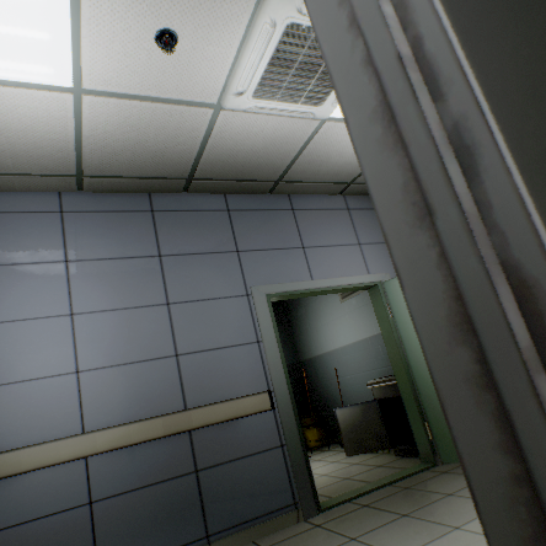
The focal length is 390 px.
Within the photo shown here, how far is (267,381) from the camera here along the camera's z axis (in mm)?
3758

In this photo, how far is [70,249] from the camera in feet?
11.3

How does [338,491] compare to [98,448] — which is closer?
[98,448]

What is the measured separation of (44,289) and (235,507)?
2.43 meters

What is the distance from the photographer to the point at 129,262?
3626 mm

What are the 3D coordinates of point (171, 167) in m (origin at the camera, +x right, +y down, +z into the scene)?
(-0.95, -0.98, 3.67)

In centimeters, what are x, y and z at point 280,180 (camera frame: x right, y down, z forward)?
(8, -102, 439)

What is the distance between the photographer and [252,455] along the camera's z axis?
136 inches

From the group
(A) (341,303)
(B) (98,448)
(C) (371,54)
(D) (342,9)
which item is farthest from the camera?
(A) (341,303)

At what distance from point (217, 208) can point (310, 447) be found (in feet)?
15.3

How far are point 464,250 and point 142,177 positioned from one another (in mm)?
3603

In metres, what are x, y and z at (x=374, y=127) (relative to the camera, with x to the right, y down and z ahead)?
(0.19, -0.27, 0.76)

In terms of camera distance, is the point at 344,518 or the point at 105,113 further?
the point at 344,518

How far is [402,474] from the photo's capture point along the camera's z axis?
407 centimetres

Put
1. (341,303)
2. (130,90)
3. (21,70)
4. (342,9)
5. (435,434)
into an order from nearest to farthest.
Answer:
(342,9), (21,70), (130,90), (435,434), (341,303)

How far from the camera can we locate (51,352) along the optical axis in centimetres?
309

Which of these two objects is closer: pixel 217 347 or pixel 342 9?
pixel 342 9

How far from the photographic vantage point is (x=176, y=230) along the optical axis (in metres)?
3.95

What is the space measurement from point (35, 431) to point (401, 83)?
3324 mm

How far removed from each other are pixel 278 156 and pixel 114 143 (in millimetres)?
1536

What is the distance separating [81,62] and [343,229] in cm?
329

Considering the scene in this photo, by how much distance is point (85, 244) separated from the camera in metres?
3.52

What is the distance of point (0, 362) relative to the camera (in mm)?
2922
